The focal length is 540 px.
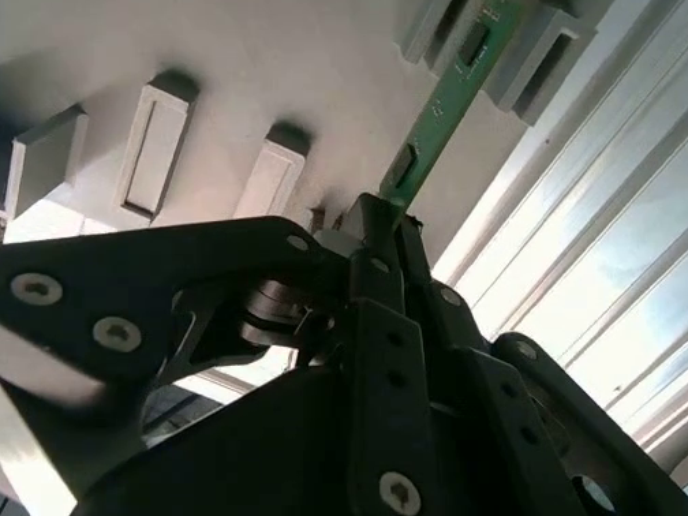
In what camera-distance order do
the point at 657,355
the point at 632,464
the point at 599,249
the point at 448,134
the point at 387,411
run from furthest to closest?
1. the point at 657,355
2. the point at 599,249
3. the point at 448,134
4. the point at 632,464
5. the point at 387,411

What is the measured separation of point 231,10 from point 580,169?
0.151 metres

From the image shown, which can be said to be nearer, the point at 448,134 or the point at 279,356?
the point at 448,134

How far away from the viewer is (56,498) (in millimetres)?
66

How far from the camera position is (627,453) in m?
0.102

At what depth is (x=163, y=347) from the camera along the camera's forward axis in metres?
0.077

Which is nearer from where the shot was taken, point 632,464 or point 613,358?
point 632,464

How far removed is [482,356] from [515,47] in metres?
0.131

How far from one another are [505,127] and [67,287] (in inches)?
6.95

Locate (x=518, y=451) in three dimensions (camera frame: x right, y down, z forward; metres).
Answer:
(0.026, 0.029, 0.080)

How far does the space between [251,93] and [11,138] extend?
100mm

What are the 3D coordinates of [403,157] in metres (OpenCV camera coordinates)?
(0.018, -0.031, 0.165)

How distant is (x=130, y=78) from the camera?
0.674ft

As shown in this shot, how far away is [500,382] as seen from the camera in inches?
3.77

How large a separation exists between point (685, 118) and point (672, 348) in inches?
4.81

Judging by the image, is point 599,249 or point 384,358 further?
point 599,249

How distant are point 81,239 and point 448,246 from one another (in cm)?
18.2

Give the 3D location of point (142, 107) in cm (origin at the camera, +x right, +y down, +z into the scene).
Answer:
(-7.5, -5.6, 20.0)

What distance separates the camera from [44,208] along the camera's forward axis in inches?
9.64

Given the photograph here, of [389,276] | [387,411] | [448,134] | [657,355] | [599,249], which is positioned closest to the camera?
[387,411]

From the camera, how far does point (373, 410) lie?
0.076 meters

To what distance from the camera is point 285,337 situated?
114 mm

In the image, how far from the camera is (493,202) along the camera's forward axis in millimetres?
234
